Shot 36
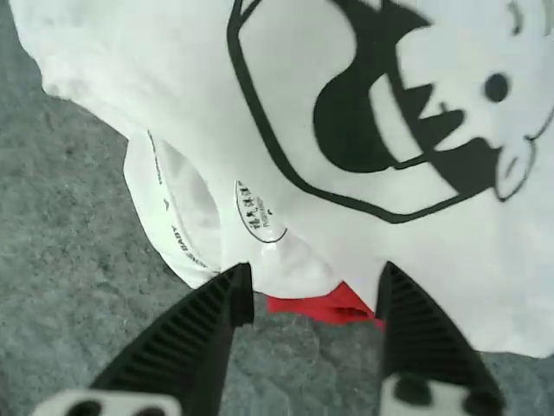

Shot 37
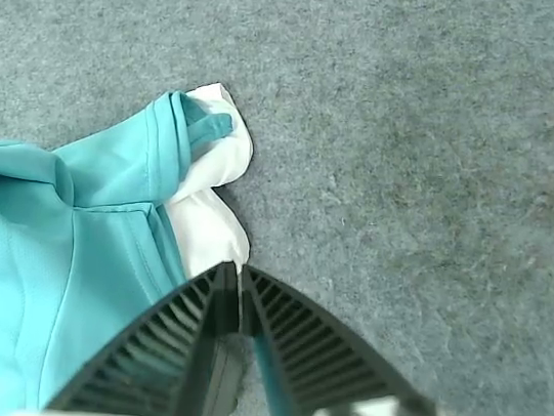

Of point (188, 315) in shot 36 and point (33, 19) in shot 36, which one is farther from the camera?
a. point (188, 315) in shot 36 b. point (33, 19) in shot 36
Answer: b
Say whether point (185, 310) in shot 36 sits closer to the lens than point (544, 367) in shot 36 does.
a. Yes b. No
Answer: a
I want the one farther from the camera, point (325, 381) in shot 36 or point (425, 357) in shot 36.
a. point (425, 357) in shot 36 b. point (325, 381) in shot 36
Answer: b
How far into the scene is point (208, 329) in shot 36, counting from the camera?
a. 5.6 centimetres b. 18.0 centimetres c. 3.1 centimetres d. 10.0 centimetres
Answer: d
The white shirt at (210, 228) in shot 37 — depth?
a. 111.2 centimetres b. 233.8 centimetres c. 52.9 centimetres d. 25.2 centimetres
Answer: d
